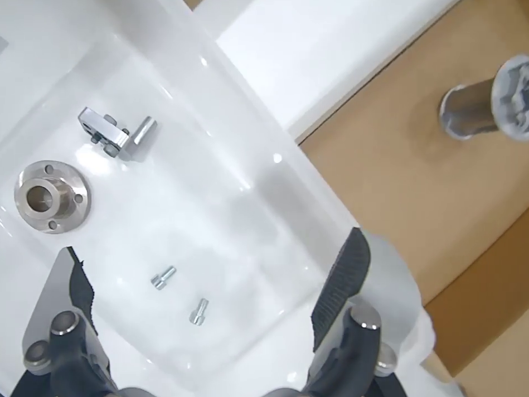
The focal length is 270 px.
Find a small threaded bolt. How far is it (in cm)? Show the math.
Position in the image: (198, 315)
Endpoints: (195, 325), (202, 298)
Apparent size = sqrt((202 - 195)^2 + (325 - 298)^2) = 28 px
Actual size ≈ 2.7 cm
Depth = focal length * actual size / apparent size = 270 * 2.7 / 28 = 26.0 cm
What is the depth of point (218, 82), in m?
0.21
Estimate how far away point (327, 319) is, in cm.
9.0
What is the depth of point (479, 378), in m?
0.19
